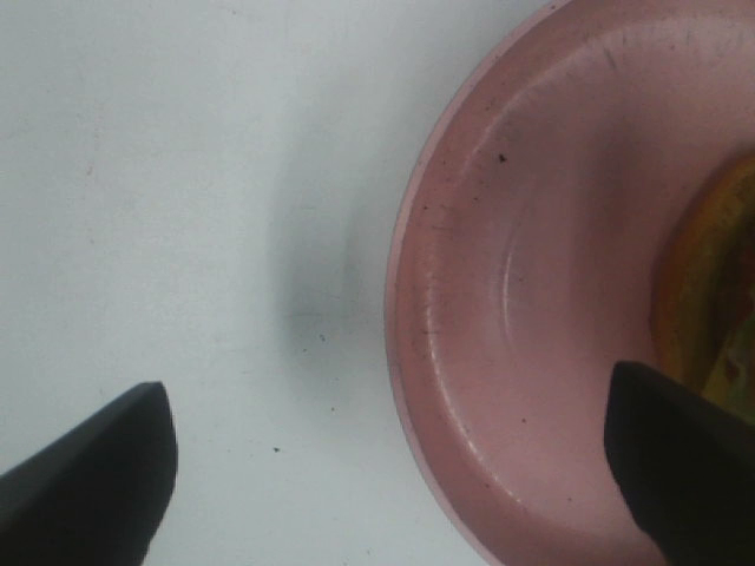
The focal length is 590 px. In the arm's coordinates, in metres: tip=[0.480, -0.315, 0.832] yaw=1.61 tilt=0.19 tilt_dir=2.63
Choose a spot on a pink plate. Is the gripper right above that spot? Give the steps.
Pink plate: pixel (531, 295)
Spot straight below the gripper: (348, 307)
Gap right in the picture ≈ 0.058 m
Gap up in the picture ≈ 0.007 m
Picture right, in the arm's axes = (cos(yaw), sin(yaw)) = (cos(1.61), sin(1.61)) = (-0.039, 0.999)
Picture up, in the arm's axes = (-sin(yaw), cos(yaw)) = (-0.999, -0.039)
Move = gap right × picture right + gap up × picture up = 0.058 × (-0.039, 0.999) + 0.007 × (-0.999, -0.039) = (-0.009, 0.058) m
Goal = tip + move = (0.480, -0.315) + (-0.009, 0.058) = (0.471, -0.257) m
Length of the move = √((-0.009)² + 0.058²) = 0.059 m
Lined up (within 0.02 m)? 0.059 ≥ 0.02, so no
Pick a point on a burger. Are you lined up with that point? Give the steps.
Burger: pixel (710, 283)
Spot straight below the gripper: (348, 307)
Gap right in the picture ≈ 0.111 m
Gap up in the picture ≈ 0.013 m
Picture right, in the arm's axes = (cos(yaw), sin(yaw)) = (cos(1.61), sin(1.61)) = (-0.039, 0.999)
Picture up, in the arm's axes = (-sin(yaw), cos(yaw)) = (-0.999, -0.039)
Move = gap right × picture right + gap up × picture up = 0.111 × (-0.039, 0.999) + 0.013 × (-0.999, -0.039) = (-0.017, 0.110) m
Goal = tip + move = (0.480, -0.315) + (-0.017, 0.110) = (0.463, -0.205) m
Length of the move = √((-0.017)² + 0.110²) = 0.111 m
Lined up (within 0.02 m)? 0.111 ≥ 0.02, so no
